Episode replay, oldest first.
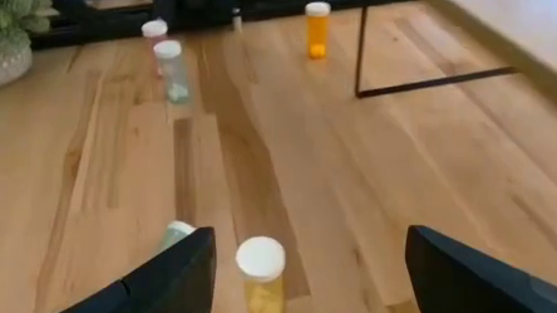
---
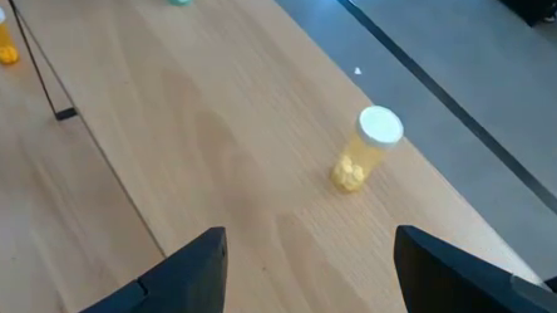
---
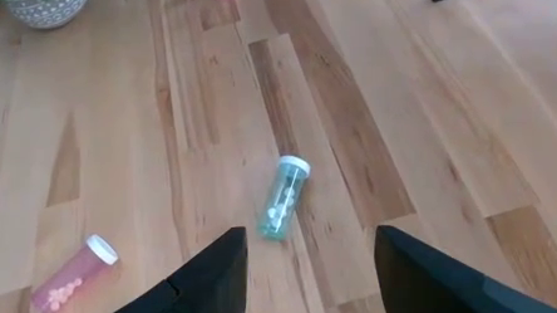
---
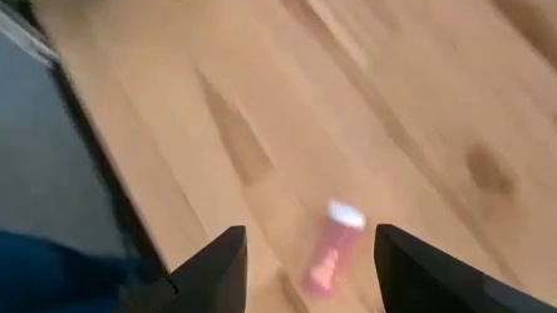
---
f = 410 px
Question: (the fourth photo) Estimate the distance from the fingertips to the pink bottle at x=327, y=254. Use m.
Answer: 0.19 metres.

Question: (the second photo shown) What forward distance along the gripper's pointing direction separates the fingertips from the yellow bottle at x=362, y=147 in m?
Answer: 0.13 metres.

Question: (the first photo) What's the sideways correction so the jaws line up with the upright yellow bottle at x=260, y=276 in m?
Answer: Left by 0.02 metres.

